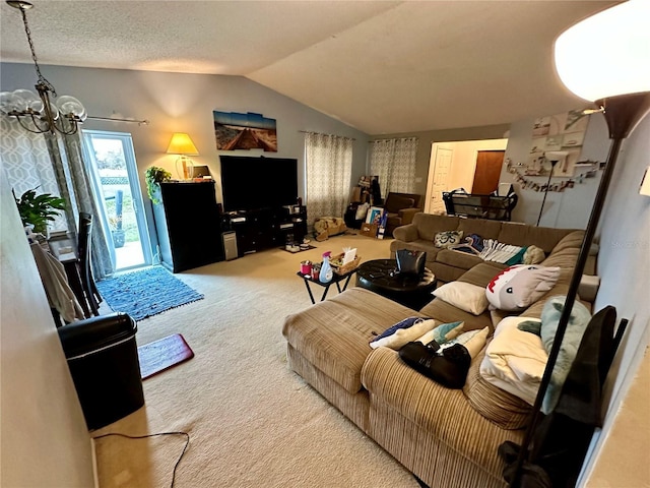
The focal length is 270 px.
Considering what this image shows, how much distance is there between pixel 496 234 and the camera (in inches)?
133

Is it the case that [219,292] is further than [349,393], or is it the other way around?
[219,292]

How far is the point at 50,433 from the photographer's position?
2.54 ft

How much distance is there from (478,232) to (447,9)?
2392 millimetres

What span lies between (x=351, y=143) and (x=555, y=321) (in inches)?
219

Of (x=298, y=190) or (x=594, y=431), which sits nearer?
(x=594, y=431)

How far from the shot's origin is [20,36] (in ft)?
6.79

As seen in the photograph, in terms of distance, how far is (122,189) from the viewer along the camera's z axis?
3.51 meters

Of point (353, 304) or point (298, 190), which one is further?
point (298, 190)

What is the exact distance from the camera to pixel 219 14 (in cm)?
212

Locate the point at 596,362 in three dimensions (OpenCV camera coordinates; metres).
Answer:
(0.70, 0.31, 0.70)

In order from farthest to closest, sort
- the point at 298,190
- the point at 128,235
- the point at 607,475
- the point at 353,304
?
the point at 298,190 > the point at 128,235 > the point at 353,304 > the point at 607,475

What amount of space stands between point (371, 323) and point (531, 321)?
808mm

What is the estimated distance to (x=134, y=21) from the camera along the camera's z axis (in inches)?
80.5

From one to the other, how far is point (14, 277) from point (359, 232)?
5.36m

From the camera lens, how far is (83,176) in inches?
121

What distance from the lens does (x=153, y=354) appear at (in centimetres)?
204

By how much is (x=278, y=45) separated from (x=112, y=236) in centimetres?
312

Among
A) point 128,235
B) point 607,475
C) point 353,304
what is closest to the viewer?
point 607,475

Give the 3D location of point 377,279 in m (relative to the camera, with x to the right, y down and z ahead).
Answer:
(0.46, 0.30, 2.35)

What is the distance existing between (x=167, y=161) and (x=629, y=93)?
14.0ft

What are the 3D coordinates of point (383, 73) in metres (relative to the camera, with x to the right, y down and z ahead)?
(0.75, -2.18, 3.46)

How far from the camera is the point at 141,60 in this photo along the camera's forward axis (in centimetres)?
292
